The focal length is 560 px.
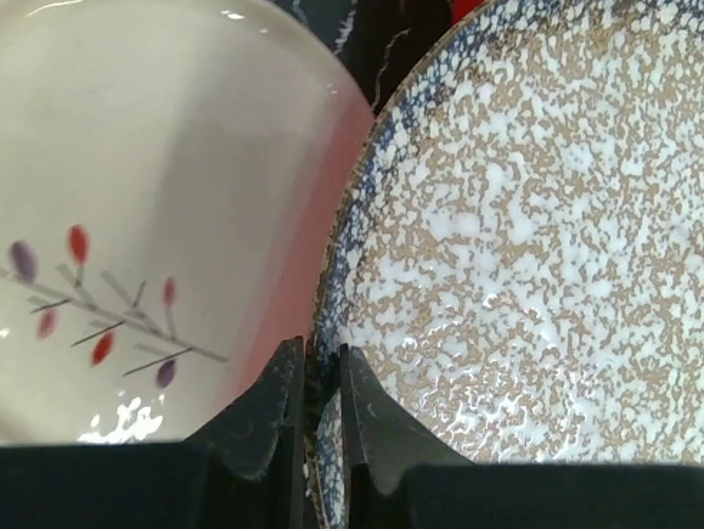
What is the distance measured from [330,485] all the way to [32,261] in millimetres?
138

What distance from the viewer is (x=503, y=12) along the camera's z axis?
165 millimetres

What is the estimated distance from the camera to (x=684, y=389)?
21.4 centimetres

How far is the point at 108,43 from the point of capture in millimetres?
220

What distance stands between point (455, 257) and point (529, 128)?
0.162 feet

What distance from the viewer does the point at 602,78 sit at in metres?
0.19

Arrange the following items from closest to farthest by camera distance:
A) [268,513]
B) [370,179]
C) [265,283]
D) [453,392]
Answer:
[268,513] → [370,179] → [453,392] → [265,283]

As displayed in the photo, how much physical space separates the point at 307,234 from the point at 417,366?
0.351 ft

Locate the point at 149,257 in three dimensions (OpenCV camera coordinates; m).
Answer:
(-0.081, -0.003, 0.221)

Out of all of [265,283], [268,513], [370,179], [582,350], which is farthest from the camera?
[265,283]

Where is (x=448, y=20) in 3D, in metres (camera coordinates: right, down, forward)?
(0.053, -0.135, 0.316)

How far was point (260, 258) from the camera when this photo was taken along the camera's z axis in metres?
0.24

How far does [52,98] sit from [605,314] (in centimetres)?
21.8

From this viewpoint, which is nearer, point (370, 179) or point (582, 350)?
point (370, 179)

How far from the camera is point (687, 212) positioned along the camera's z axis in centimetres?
21.4

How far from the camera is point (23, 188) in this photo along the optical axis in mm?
199

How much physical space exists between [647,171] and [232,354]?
0.18 m

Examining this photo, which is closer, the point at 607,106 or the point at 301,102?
the point at 607,106

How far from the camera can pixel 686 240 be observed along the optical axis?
0.700ft

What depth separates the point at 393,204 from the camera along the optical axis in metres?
0.16

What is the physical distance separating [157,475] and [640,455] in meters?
0.21

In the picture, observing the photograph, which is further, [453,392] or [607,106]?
[607,106]

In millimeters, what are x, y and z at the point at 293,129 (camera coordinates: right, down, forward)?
(-27, -60, 252)
